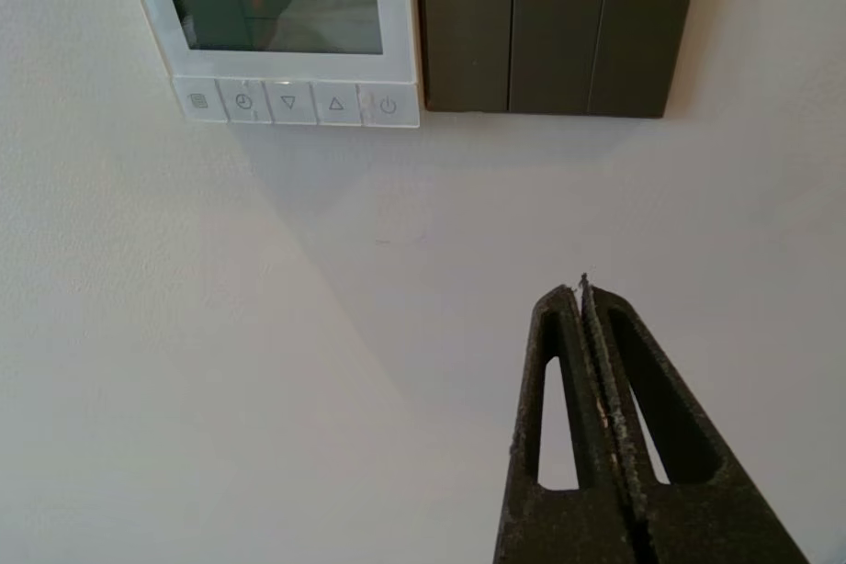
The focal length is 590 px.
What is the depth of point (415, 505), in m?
0.437
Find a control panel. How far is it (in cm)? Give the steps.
Location: (292, 56)
Opposite edges: (166, 64), (418, 64)
Apparent size = 418 − 166 = 252 px
Actual size ≈ 8.4 cm
Distance from the camera = focal length × actual size ÷ apparent size = 590 × 8.4 ÷ 252 = 19.7 cm
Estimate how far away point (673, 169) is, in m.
0.255
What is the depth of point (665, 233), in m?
0.277
